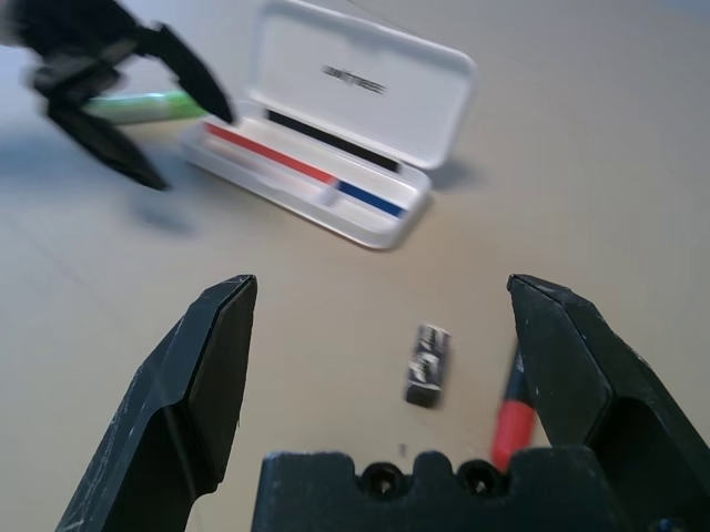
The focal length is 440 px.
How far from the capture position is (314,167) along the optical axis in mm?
342

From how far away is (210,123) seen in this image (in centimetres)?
36.9

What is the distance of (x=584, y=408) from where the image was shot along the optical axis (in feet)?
0.270

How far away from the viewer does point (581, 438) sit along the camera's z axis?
0.082 metres

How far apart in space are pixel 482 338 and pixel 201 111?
306mm

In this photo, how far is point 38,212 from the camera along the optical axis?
0.285 metres

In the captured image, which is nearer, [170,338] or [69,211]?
[170,338]

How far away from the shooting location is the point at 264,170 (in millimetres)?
334

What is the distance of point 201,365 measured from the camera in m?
0.083

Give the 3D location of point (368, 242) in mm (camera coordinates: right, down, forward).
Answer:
(13, -15, 292)

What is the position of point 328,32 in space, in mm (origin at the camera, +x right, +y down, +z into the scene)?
(-15, -177, 331)

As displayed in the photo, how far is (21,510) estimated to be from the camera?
0.556ft

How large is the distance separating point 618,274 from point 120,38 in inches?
13.95

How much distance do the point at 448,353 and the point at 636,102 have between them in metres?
0.430

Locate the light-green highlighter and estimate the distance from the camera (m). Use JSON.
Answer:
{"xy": [143, 104], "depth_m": 0.384}

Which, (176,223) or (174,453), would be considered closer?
(174,453)

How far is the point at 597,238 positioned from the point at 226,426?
1.005ft

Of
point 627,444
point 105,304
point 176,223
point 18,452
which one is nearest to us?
point 627,444
